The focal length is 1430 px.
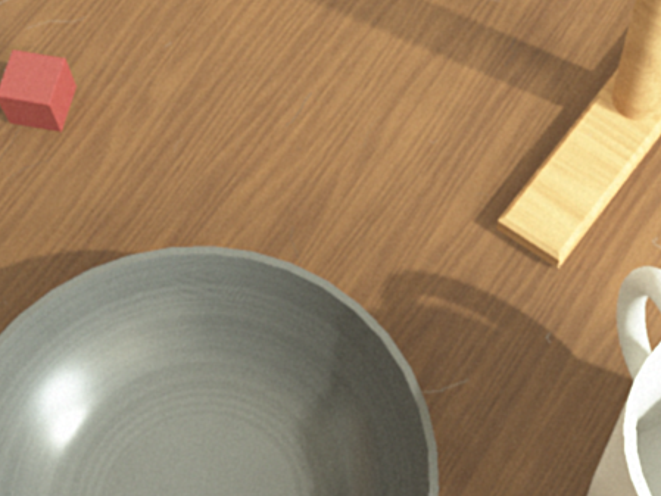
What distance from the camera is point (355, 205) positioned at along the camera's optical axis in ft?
1.95

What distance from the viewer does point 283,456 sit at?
1.792 ft

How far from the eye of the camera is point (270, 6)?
0.64 m

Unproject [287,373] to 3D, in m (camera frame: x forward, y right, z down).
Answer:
(0.552, -0.016, 0.048)

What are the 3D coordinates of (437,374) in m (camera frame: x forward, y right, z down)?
(0.562, 0.042, 0.050)

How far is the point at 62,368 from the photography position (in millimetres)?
546

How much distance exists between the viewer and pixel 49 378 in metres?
0.54

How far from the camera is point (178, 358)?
0.56m

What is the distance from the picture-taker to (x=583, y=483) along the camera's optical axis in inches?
21.27

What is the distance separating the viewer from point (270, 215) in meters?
0.59

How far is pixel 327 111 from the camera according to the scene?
614 millimetres

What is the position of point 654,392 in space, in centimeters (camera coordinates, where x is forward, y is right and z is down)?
(49.1, 11.2, 5.0)
